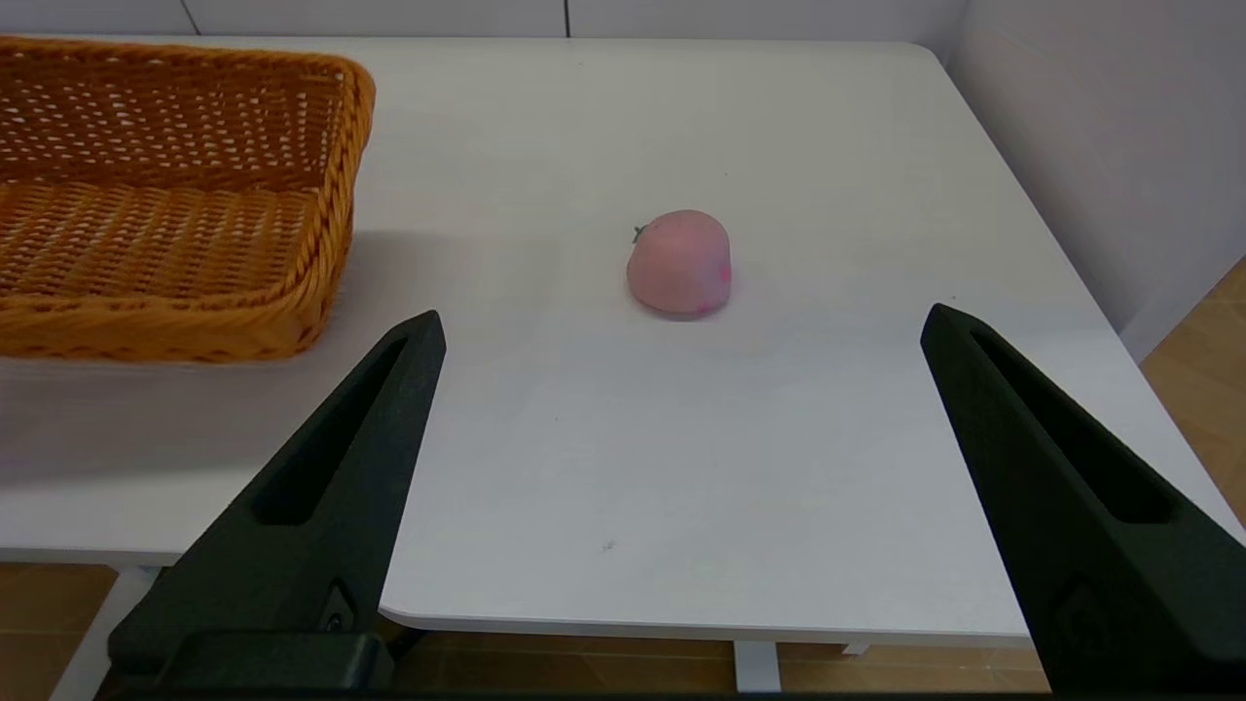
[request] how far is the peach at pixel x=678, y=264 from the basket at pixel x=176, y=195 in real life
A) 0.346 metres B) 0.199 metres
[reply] A)
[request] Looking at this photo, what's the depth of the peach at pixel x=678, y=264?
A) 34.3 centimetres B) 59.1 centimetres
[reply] A)
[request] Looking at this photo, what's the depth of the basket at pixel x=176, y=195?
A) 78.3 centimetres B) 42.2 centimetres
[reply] B)
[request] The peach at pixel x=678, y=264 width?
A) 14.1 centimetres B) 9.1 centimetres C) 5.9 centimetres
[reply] C)
